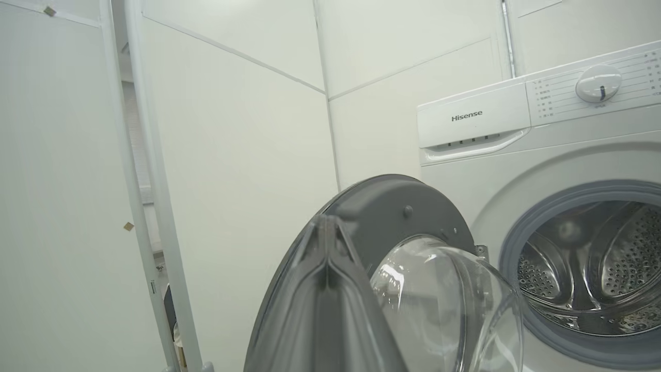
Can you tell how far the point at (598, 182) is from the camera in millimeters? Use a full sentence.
From the viewpoint of this photo, the point at (598, 182) is 374 mm away.
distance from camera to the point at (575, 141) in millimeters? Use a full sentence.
The point at (575, 141) lies at roughly 376 mm from the camera.
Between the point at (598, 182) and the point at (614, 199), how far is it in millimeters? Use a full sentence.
In the real scene, the point at (614, 199) and the point at (598, 182) are separated by 34 mm, point to point.
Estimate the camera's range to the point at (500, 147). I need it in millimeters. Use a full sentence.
The point at (500, 147) is at a depth of 434 mm.
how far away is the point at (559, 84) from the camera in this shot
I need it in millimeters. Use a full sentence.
The point at (559, 84) has a depth from the camera of 380 mm.
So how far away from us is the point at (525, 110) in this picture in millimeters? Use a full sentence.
The point at (525, 110) appears at a camera distance of 408 mm.
